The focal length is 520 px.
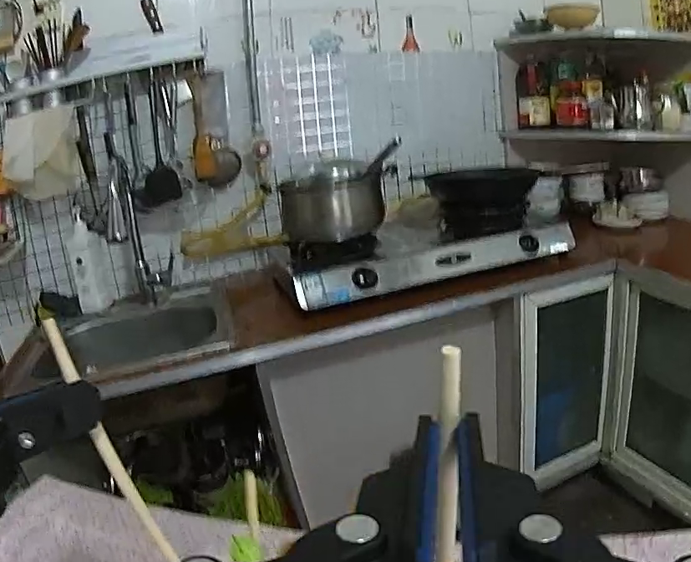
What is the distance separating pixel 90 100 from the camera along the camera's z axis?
1183 mm

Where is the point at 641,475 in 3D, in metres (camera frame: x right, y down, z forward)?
(0.810, 0.553, 1.195)

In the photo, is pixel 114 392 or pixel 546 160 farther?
pixel 546 160

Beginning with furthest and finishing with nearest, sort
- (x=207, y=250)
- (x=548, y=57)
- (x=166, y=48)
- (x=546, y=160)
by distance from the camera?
(x=546, y=160) → (x=548, y=57) → (x=207, y=250) → (x=166, y=48)

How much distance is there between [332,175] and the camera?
1.110 metres

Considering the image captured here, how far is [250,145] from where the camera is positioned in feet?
4.613

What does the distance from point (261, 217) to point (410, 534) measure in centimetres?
143.9

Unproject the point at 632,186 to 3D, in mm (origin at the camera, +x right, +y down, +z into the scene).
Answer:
(969, -333, 1543)

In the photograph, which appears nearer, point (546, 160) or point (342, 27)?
point (342, 27)

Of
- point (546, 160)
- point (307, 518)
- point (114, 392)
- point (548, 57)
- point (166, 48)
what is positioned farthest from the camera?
point (546, 160)

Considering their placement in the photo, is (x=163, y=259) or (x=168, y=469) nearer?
(x=168, y=469)

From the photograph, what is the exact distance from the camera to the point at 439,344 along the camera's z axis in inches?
45.58

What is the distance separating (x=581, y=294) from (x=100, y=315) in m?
1.243

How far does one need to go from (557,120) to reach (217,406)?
130.3 cm

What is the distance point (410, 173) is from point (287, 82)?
48.3 centimetres

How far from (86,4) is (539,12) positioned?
1502mm

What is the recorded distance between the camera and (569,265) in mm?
1174

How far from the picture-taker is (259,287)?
1325mm

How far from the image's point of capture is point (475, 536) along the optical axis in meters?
0.074

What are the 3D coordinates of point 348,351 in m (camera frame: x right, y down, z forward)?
(0.004, 0.147, 1.072)

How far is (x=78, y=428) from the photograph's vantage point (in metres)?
0.161

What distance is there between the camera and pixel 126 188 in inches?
44.62

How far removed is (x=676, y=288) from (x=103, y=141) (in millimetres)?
1503
